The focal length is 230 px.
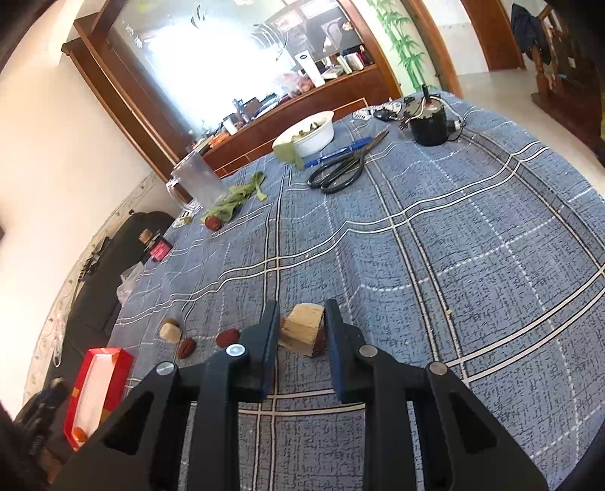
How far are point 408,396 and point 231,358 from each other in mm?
65

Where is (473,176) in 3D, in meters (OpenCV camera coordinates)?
(0.188, -0.079, 0.192)

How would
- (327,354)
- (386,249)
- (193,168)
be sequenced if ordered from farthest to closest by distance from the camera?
(193,168) > (386,249) > (327,354)

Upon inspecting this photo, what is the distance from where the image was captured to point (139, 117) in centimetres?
99.7

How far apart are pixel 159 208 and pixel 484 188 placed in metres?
1.879

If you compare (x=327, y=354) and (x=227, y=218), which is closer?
(x=327, y=354)

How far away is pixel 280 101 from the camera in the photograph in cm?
86.2

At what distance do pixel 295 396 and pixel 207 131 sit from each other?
1.492 m

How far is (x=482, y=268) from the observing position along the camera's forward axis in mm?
136

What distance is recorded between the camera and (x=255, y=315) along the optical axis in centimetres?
23.1

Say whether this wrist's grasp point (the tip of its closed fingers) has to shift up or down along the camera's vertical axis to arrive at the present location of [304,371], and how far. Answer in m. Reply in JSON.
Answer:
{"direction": "down", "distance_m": 0.058}

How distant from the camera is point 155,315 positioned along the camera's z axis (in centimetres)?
35.6

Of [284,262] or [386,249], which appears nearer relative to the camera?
[386,249]

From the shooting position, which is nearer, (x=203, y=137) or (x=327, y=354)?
(x=327, y=354)

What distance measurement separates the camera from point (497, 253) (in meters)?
0.133

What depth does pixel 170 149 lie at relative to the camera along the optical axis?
117.0 centimetres

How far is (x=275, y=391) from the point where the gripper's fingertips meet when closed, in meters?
0.087

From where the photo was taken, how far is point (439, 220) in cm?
18.7

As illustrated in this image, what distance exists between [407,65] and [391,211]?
911 mm

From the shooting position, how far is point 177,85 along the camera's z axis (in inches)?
41.65

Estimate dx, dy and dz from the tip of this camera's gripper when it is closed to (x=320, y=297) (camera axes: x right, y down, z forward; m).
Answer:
(0.017, 0.007, 0.079)

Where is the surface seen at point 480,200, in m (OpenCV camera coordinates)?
(0.174, -0.047, 0.171)

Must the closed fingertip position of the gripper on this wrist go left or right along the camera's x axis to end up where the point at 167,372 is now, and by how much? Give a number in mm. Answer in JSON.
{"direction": "left", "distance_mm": 47}

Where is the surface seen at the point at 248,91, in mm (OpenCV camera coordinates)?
(-272, -835, 1007)

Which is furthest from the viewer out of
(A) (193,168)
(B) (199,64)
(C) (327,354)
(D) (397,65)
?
(B) (199,64)

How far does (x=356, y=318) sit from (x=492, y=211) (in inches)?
6.26

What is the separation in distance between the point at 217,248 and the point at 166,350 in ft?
0.631
